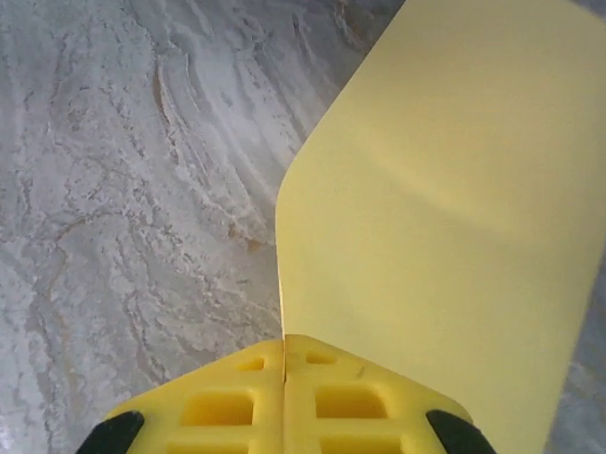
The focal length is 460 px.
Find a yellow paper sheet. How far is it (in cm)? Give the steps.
Position in the image: (448, 200)
Edge pixels: (319, 124), (598, 264)
Apparent span = √((598 − 319)² + (264 − 124)²) = 312 px
Real span ≈ 10.1 cm
Depth = focal length × real span ÷ apparent span = 460 × 10.1 ÷ 312 = 14.9 cm
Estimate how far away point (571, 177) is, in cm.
15.3
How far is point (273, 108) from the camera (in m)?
0.160
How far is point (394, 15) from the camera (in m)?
0.180
